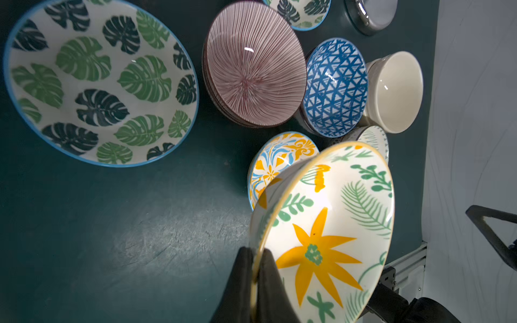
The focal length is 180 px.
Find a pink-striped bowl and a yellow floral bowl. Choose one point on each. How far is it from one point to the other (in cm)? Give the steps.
Pink-striped bowl: pixel (254, 59), depth ~ 21.8 cm
Yellow floral bowl: pixel (289, 147), depth ~ 23.0 cm
Difference across the image ~ 10.8 cm
Depth difference = 23.0 - 21.8 = 1.2 cm
Straight-line distance = sqrt(difference across the image**2 + depth difference**2) = sqrt(10.8**2 + 1.2**2) = 10.9 cm
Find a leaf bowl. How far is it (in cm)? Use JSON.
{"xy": [101, 80], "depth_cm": 16.9}
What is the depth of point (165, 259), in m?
0.216
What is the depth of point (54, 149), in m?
0.166
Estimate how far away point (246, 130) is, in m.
0.255
